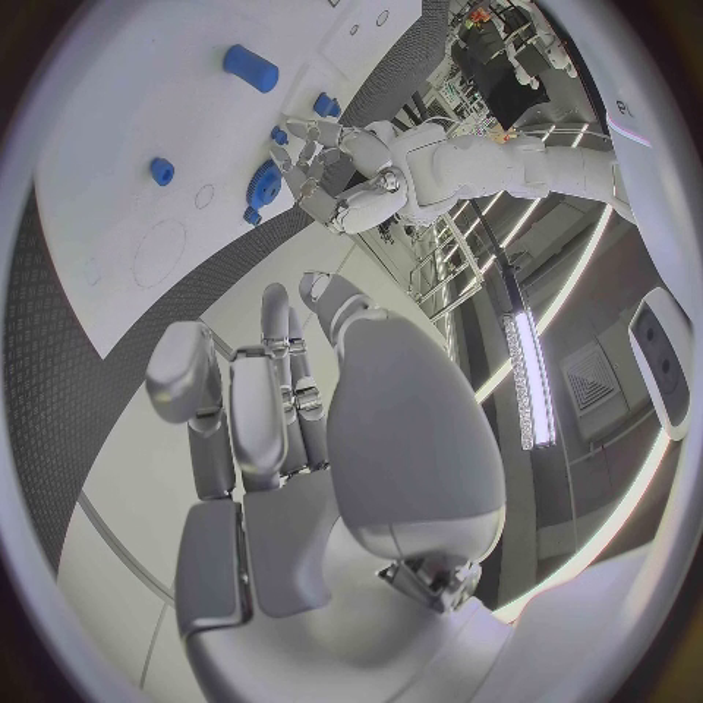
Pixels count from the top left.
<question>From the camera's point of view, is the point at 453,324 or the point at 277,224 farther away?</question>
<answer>point at 453,324</answer>
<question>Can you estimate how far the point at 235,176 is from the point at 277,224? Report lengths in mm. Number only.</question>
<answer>238</answer>
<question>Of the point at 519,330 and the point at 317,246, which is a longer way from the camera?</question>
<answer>point at 317,246</answer>
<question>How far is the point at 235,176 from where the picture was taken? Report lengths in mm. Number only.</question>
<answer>169</answer>
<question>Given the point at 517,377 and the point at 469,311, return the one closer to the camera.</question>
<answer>point at 517,377</answer>
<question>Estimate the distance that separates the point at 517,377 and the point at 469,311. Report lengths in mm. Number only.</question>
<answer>2410</answer>
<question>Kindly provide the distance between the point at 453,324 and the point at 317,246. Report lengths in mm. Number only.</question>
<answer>2145</answer>
